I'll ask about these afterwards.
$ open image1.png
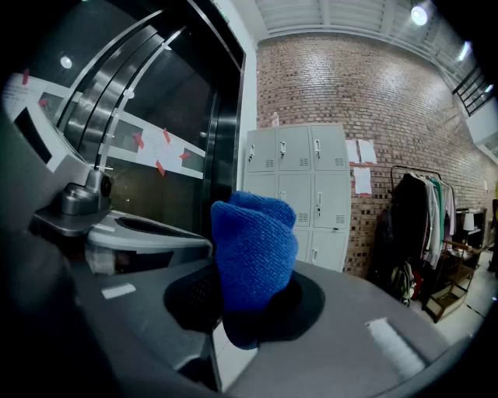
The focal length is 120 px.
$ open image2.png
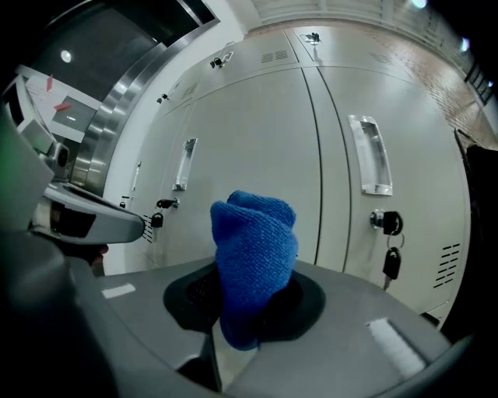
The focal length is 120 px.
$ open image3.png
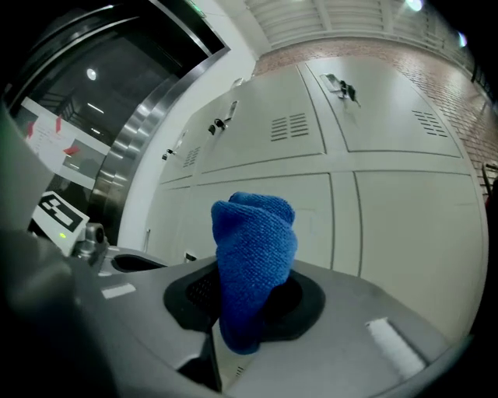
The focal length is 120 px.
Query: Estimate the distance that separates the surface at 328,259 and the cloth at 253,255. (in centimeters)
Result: About 10.1 cm, straight-line.
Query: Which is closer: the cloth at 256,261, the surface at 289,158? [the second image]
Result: It looks like the cloth at 256,261 is nearer.
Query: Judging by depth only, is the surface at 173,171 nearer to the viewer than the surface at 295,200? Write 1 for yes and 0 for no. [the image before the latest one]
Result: 0
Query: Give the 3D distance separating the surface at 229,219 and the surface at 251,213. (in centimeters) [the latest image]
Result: The distance is about 1.6 cm.
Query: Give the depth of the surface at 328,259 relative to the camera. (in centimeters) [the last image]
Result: Estimated at 10.2 cm.
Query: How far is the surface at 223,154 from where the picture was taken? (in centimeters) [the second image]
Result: 17.1 cm from the camera.
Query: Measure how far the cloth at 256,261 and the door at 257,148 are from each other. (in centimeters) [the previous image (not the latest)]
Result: approx 13.6 cm
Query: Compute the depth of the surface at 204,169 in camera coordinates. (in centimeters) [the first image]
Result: 94.1 cm from the camera.
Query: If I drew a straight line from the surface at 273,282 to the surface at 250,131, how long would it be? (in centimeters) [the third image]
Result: About 26.0 cm apart.
